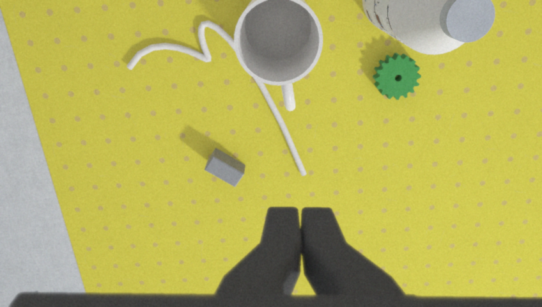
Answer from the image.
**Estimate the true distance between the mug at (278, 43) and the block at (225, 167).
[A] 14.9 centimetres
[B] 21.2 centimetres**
A

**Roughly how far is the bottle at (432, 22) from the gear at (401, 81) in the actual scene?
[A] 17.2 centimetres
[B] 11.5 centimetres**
A

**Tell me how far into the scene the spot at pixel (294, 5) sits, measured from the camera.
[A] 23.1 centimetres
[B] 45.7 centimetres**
B

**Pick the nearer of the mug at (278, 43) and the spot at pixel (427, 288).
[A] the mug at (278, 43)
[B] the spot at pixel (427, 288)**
A

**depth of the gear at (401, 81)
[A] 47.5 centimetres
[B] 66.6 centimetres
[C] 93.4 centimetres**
A

